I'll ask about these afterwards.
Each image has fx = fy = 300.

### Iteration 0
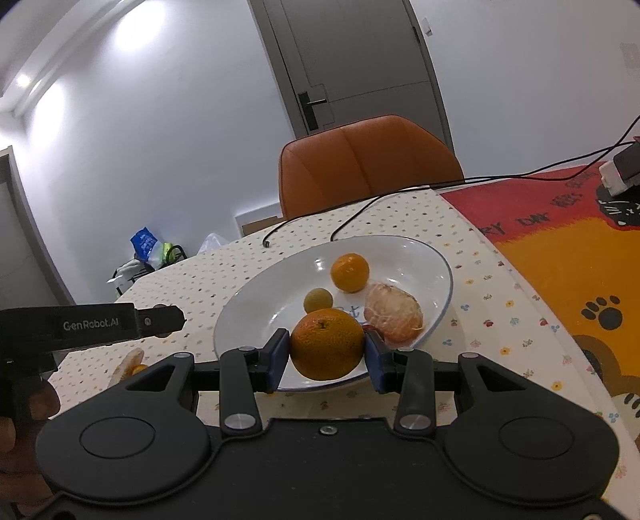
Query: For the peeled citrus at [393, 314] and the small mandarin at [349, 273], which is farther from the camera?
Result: small mandarin

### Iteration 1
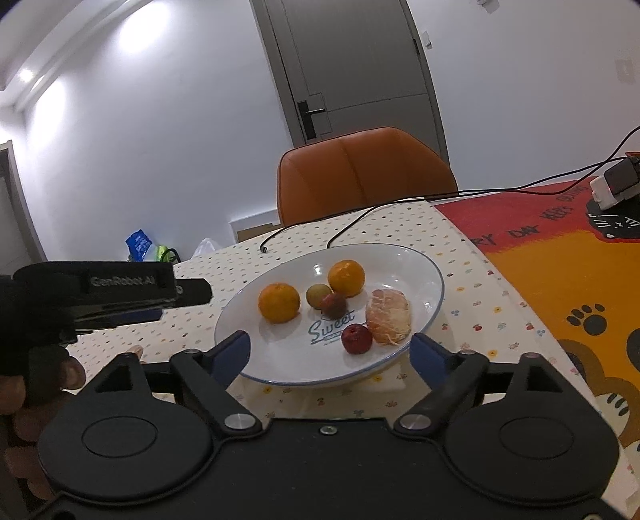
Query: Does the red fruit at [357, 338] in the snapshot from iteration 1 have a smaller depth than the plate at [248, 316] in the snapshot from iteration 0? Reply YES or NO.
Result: YES
